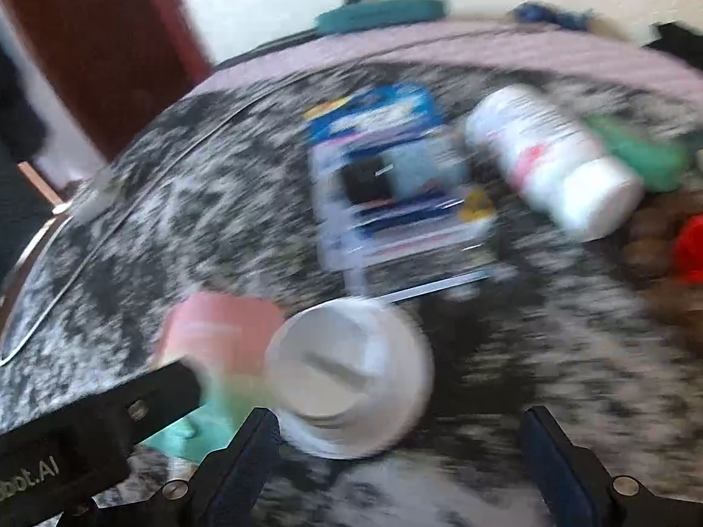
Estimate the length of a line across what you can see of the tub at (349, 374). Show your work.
Physical size ≈ 5.4 cm
Edge pixels: (340, 298), (359, 458)
Size in the image = √((359 − 340)² + (458 − 298)²) = 161 px
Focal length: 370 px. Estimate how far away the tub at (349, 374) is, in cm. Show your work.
Distance = focal length × physical size / size in the image = 370 × 5.4 / 161 = 12.4 cm
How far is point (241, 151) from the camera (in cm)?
23.6
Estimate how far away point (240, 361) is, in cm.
12.1
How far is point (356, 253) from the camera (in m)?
0.166
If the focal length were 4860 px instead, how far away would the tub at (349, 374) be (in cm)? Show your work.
Distance = focal length × physical size / size in the image = 4860 × 5.4 / 161 = 163.0 cm
